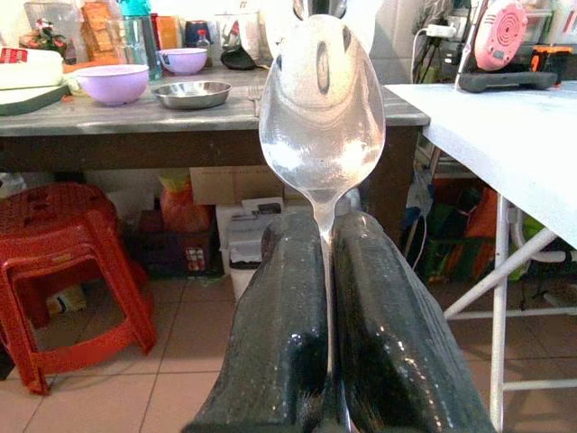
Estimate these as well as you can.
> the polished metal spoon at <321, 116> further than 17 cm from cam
No.
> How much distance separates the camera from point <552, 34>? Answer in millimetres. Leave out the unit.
904
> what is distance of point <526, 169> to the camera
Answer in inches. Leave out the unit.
16.3
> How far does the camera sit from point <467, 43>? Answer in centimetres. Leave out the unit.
89.1
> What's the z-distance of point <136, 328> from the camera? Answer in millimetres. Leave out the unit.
1015
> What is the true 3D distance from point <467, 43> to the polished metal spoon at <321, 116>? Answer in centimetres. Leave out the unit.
97.5
